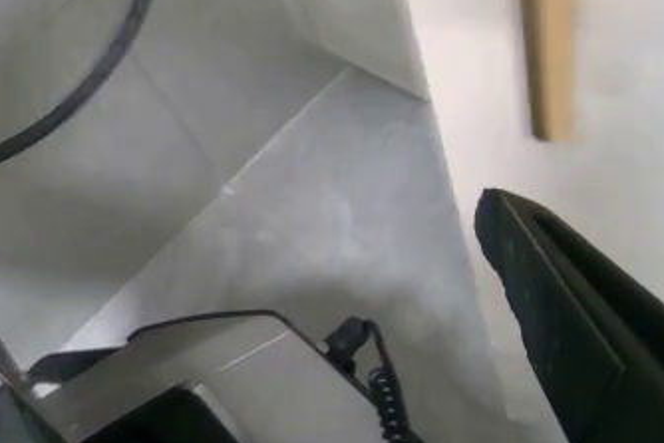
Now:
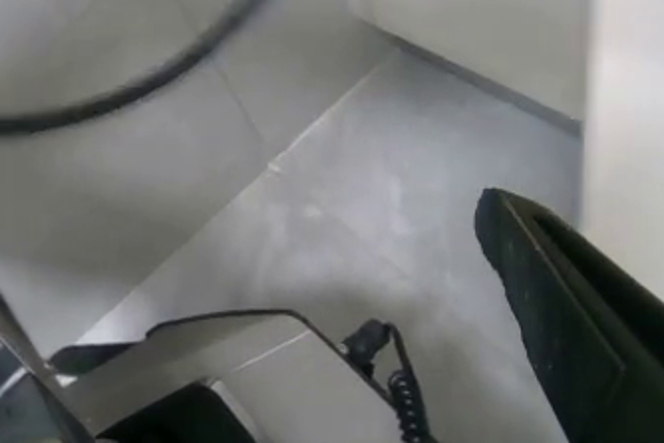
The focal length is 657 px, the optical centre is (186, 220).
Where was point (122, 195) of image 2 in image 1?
[98, 201]
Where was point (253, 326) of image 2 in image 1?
[234, 328]
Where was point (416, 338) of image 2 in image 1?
[390, 333]
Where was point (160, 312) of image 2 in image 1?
[140, 317]
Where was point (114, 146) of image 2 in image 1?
[88, 151]
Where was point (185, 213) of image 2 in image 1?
[163, 216]
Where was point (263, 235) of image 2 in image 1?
[241, 235]
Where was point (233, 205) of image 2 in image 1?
[211, 206]
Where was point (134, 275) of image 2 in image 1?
[114, 279]
